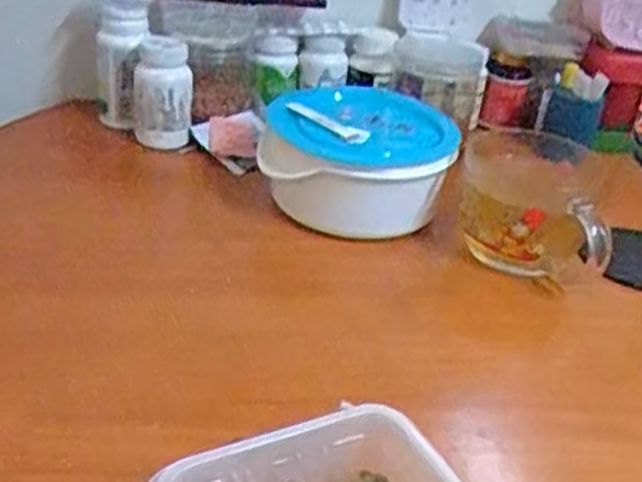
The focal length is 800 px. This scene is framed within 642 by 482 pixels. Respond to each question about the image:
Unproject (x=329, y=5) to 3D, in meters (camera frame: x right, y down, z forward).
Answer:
(0.009, -0.238, 0.818)

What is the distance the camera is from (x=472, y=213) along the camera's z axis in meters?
0.60

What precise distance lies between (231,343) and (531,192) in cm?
25.8

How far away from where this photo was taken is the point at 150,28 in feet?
2.52

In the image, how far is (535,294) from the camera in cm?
59.0

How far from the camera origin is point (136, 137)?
75.3cm

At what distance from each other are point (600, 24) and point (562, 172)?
0.27 meters

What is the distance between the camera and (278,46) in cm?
81.5

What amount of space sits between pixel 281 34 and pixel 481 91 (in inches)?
9.03

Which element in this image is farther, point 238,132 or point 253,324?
point 238,132

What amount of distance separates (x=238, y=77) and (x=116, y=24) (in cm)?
12.3

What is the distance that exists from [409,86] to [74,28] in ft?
1.22

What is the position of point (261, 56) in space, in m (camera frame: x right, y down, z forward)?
(-0.059, -0.185, 0.811)

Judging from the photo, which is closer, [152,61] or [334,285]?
[334,285]

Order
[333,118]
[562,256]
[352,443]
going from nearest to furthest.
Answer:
[352,443] < [562,256] < [333,118]

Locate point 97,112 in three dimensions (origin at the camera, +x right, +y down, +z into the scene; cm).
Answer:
(-22.4, -12.9, 82.1)

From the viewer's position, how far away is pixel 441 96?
2.693 feet

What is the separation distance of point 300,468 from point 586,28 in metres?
0.65

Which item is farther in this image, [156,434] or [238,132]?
[238,132]

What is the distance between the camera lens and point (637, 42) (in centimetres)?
84.3

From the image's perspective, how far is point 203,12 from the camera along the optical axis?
78.0 centimetres

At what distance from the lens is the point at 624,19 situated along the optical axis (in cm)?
83.9

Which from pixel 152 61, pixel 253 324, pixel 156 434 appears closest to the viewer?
pixel 156 434
